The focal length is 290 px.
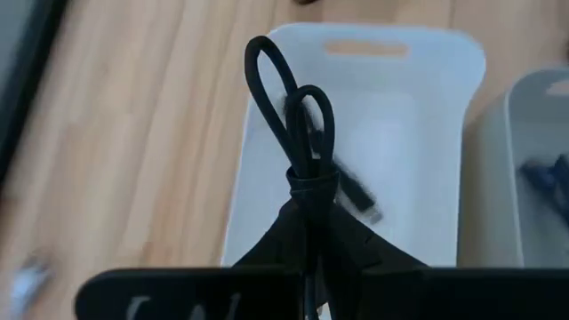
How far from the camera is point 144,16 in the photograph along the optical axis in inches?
11.72

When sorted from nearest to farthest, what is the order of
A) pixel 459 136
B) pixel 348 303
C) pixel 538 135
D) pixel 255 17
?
pixel 348 303
pixel 459 136
pixel 538 135
pixel 255 17

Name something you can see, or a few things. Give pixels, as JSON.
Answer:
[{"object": "bundled black USB cable", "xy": [298, 125]}]

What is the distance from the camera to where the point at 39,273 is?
250 mm

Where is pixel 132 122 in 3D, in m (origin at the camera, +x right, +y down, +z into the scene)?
(-0.149, -0.039, 0.278)

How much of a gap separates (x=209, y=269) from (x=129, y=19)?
347 millimetres

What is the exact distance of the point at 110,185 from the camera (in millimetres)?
269

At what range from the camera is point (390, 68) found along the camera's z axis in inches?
8.44

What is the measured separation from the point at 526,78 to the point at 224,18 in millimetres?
254

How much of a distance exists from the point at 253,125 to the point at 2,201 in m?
0.260

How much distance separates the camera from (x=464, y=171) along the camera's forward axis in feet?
0.734

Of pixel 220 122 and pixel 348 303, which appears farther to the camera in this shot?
pixel 220 122

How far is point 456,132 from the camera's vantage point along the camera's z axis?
18.5cm

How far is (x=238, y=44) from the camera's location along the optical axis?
279 millimetres

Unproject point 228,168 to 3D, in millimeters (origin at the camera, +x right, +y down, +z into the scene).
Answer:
(-52, 5, 258)

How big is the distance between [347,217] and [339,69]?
167mm

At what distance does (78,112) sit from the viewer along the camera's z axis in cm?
28.7

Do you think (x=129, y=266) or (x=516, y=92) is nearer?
(x=516, y=92)
